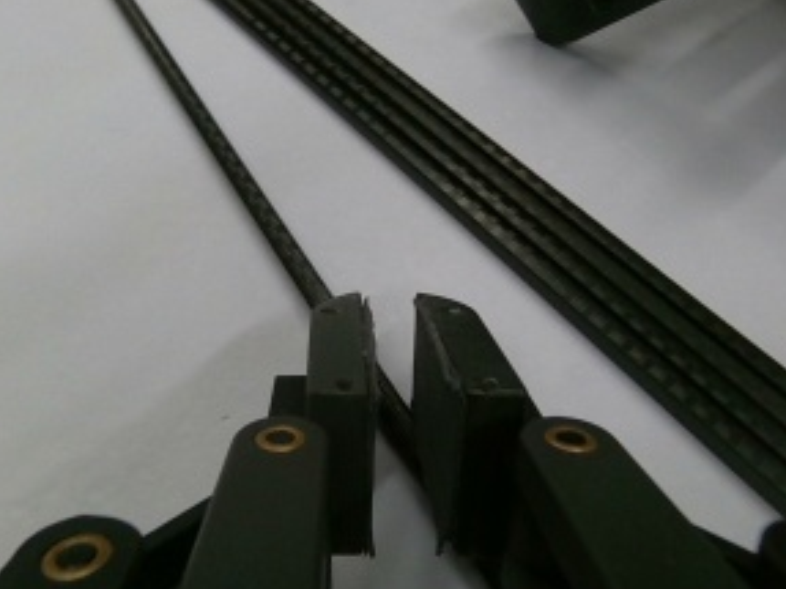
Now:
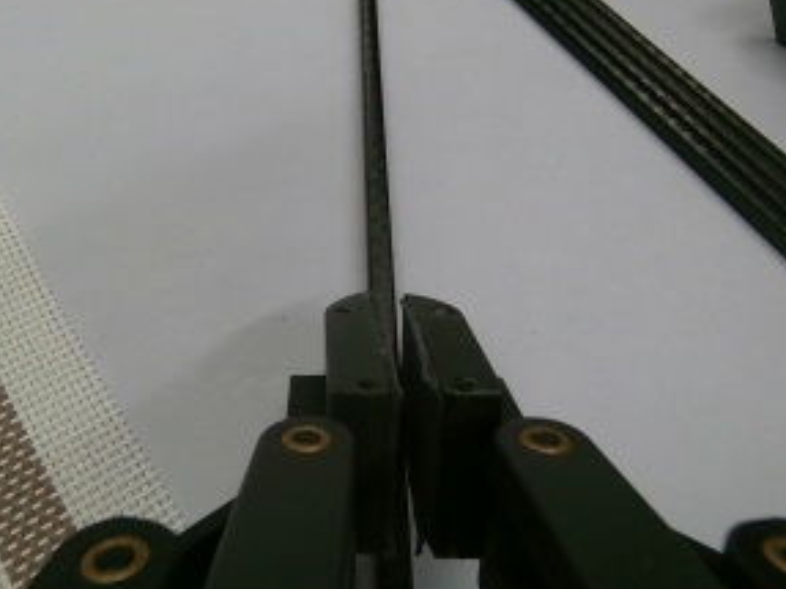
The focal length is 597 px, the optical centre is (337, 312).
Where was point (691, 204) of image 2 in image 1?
[424, 235]
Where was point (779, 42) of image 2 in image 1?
[537, 37]
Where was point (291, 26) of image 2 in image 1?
out of view
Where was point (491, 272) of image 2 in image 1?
[185, 351]
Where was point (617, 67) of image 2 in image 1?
[346, 92]
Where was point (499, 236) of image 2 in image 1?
[199, 307]
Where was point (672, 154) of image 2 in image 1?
[407, 181]
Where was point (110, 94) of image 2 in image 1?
out of view
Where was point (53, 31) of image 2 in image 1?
out of view
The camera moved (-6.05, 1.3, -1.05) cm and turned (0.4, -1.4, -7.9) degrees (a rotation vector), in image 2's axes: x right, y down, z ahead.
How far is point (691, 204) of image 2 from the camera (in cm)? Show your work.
Match in image 1: (424, 235)
Lens distortion: small
With the camera's turn undone = (424, 235) rotated by (-0.4, 1.4, 7.9) degrees = (448, 253)
Parallax in x = 448 − 691 = -243 px
Pixels from centre = 448 − 337 = 111 px
Depth = (focal length × move right − pixels from centre × move ahead) / parallax = (597 × (-6.05) − 111 × (-1.05)) / (-243) = (-3611.85 − (-116.55)) / (-243) = -3495.3 / (-243) = 14.4 cm
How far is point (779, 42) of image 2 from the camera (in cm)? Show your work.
Match in image 1: (537, 37)
Lens distortion: small
With the camera's turn undone = (537, 37) rotated by (-0.4, 1.4, 7.9) degrees = (589, 71)
Parallax in x = 589 − 779 = -190 px
Pixels from centre = 589 − 337 = 252 px
Depth = (focal length × move right − pixels from centre × move ahead) / parallax = (597 × (-6.05) − 252 × (-1.05)) / (-190) = (-3611.85 − (-264.6)) / (-190) = -3347.25 / (-190) = 17.6 cm
